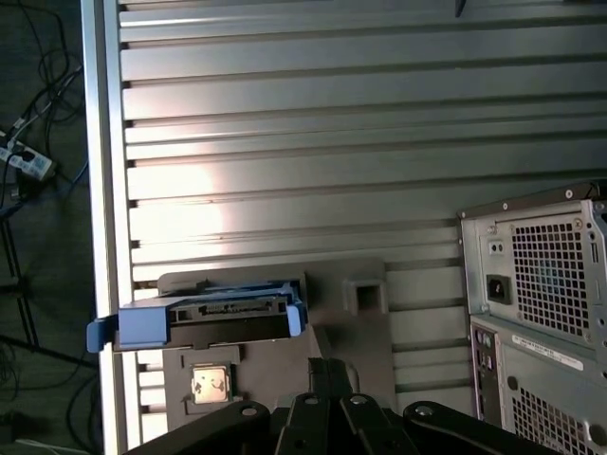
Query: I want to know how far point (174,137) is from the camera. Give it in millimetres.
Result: 370 mm
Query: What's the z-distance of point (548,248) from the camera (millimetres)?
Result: 263 mm
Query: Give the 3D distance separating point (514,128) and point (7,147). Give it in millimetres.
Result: 1382 mm
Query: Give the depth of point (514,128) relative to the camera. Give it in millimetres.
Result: 379 mm
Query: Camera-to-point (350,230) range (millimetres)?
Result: 372 mm
